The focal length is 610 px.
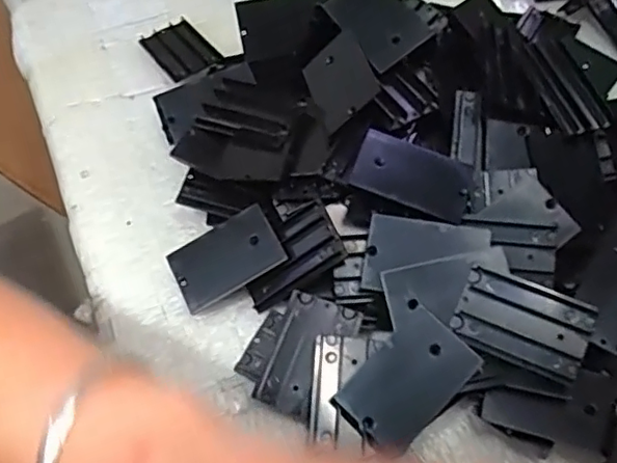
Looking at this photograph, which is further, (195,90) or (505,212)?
(195,90)

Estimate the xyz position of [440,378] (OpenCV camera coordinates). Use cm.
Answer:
(5.6, 6.2, 26.0)

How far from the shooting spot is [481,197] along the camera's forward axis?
30.3cm

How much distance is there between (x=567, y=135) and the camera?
0.303 m

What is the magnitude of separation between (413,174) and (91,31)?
0.251m

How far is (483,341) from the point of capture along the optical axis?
26.5cm

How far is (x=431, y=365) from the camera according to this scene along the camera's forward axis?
0.858ft

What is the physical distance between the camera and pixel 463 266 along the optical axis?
0.274 metres

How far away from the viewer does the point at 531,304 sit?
0.267 meters

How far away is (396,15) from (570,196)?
5.41 inches

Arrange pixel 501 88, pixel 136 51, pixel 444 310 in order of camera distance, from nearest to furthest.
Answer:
pixel 444 310
pixel 501 88
pixel 136 51

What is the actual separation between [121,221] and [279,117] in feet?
0.337

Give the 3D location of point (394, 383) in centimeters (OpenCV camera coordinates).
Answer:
(3.7, 6.5, 26.2)

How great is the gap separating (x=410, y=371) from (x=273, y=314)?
76 mm

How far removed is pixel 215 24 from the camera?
0.438 meters

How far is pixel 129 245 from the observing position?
0.326m

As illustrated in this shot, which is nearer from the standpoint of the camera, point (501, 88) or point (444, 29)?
point (501, 88)

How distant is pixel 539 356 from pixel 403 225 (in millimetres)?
82

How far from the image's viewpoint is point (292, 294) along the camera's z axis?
299mm

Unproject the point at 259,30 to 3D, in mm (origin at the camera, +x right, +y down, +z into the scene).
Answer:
(-30, -123, 378)

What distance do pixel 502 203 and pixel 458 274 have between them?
0.044 meters

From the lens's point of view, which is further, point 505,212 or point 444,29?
point 444,29

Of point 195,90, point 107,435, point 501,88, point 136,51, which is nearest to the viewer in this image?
point 107,435
